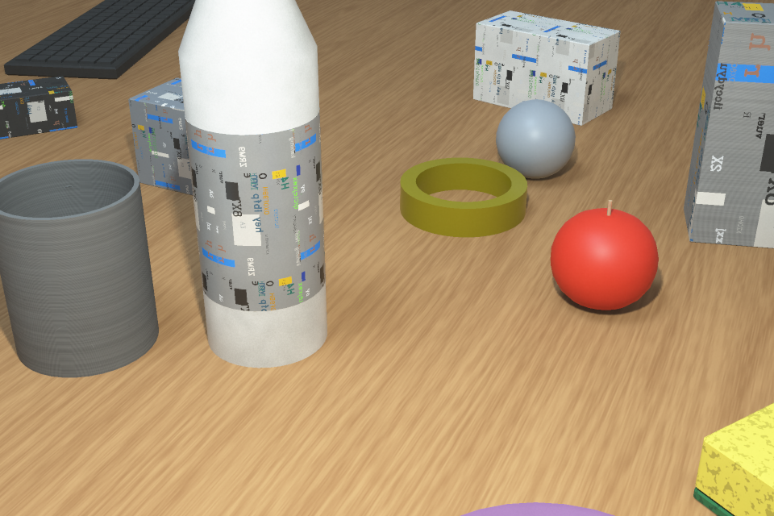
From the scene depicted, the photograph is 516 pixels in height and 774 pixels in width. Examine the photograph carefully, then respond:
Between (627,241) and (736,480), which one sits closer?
(736,480)

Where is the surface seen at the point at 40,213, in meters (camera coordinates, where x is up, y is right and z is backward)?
(0.028, -0.217, -0.622)

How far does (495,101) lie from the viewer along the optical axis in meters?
1.017

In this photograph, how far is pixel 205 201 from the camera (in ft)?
1.839

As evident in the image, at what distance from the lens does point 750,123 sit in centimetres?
69.7

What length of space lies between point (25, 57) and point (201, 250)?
0.641 meters

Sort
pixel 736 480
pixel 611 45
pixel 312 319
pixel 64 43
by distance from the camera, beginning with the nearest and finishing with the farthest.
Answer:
pixel 736 480
pixel 312 319
pixel 611 45
pixel 64 43

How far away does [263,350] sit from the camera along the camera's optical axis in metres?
0.595

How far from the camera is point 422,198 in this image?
2.491 ft

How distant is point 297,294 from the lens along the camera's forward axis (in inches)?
23.07

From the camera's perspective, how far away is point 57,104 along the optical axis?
3.099 ft

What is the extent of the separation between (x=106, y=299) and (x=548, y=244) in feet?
1.085

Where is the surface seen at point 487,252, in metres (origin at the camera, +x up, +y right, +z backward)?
(0.004, 0.074, -0.733)

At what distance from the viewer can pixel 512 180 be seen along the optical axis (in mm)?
790

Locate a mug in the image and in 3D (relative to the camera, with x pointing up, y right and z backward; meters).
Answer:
[76,267], at (-0.005, -0.175, -0.560)

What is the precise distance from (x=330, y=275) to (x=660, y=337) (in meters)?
0.229

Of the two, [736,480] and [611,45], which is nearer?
[736,480]

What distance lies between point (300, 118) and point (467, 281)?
20.7 cm
